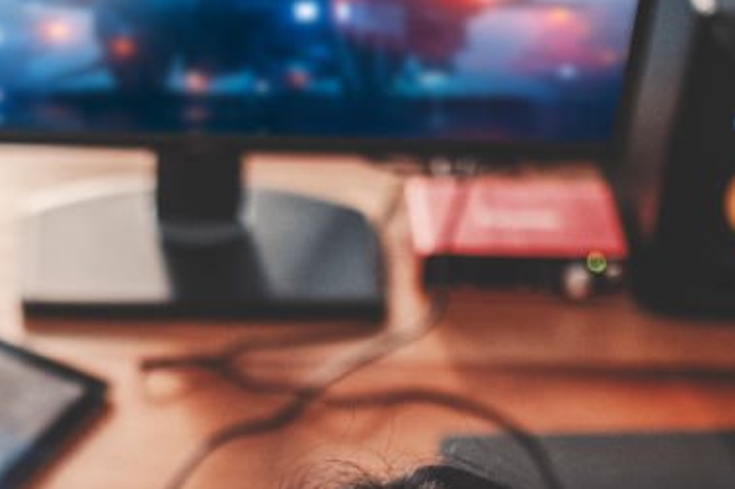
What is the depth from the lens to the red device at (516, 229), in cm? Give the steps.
Edge pixels: (406, 234), (625, 234)
Real size across the view ≈ 17.6 cm
Size in the image = 625 - 406 = 219 px
Focal length ≈ 1760 px
Distance from the camera = focal length * real size / size in the image = 1760 * 17.6 / 219 = 141.4 cm
